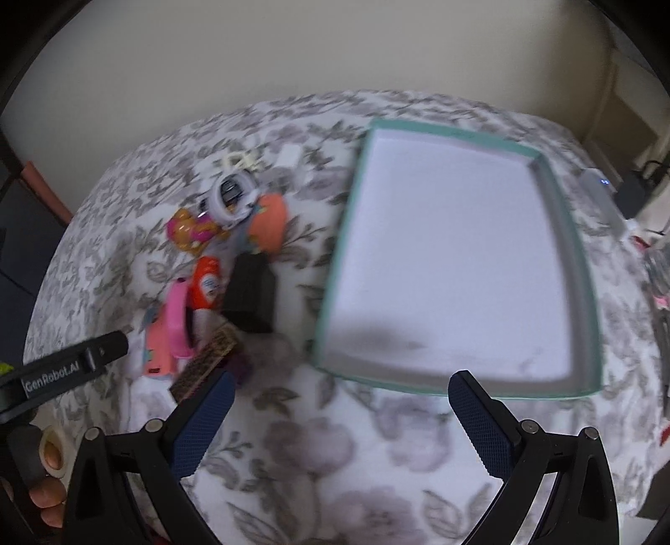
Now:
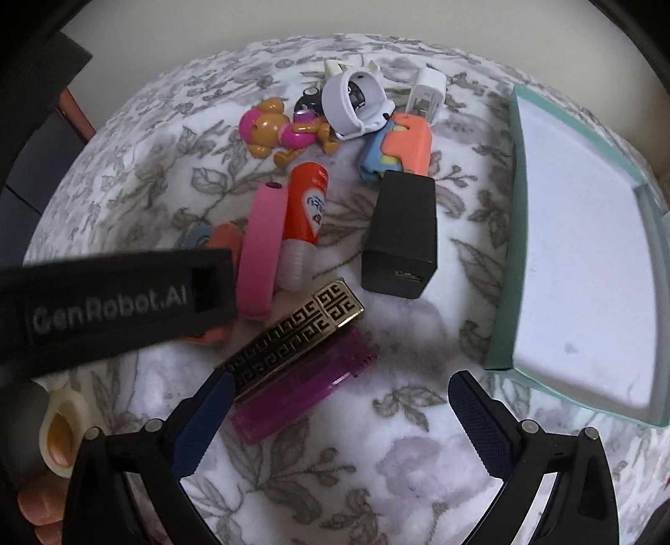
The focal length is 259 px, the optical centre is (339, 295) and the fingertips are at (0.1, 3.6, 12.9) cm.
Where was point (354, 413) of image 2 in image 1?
[245, 408]
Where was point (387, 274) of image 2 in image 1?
[242, 322]
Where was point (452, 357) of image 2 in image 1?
[298, 365]
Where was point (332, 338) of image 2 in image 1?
[224, 363]
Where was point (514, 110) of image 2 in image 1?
[363, 151]
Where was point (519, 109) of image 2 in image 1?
[374, 145]
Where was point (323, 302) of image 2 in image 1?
[216, 342]
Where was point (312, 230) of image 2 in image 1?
[207, 301]
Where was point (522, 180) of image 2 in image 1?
[345, 222]
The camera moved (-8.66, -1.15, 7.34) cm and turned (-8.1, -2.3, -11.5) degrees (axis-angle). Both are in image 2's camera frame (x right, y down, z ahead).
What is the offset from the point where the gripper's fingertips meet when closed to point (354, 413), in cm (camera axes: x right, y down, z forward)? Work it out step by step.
Match in image 1: (245, 408)
Lens distortion: too large to triangulate
Depth ≈ 11.6 cm
Right of the camera ≈ 0.8 cm
Down from the camera ≈ 5.7 cm
Offset = (right, down, depth) − fingertips = (0.8, 5.7, 11.6) − (0.1, 3.6, 12.9) = (0.7, 2.1, -1.3) cm
Would the fingertips close on that exact spot? maybe
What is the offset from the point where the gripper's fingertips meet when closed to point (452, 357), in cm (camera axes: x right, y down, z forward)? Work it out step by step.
Match in image 1: (298, 365)
Lens distortion: too large to triangulate
Depth ≈ 12.0 cm
Right of the camera ≈ 5.8 cm
Down from the camera ≈ 3.2 cm
Offset = (right, down, depth) − fingertips = (5.8, 3.2, 12.0) − (0.1, 3.6, 12.9) = (5.7, -0.4, -0.9) cm
Would the fingertips close on that exact spot? no
